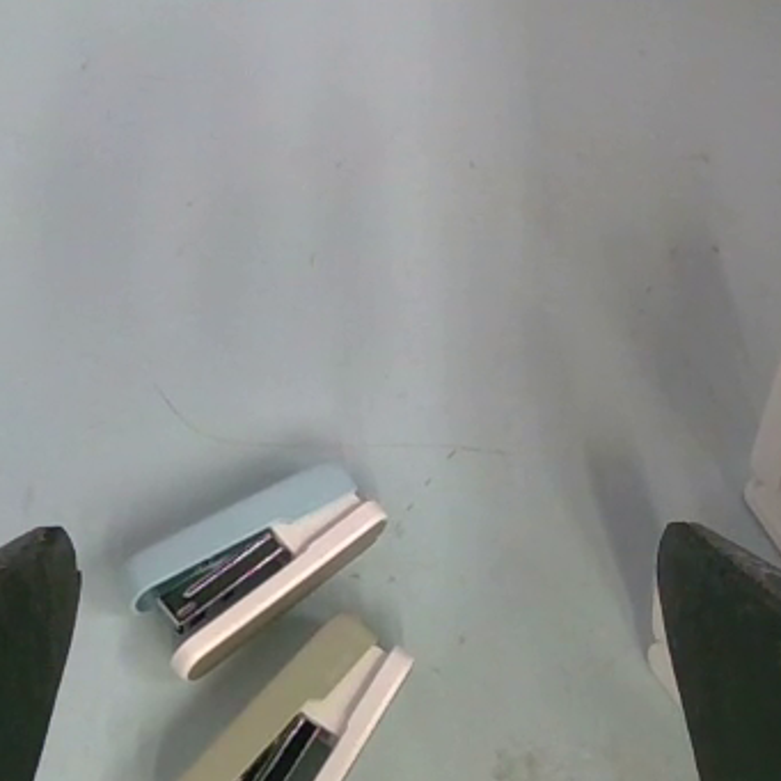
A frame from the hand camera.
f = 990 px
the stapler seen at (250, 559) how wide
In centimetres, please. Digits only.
4.8
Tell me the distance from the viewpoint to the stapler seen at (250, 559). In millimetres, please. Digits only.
389
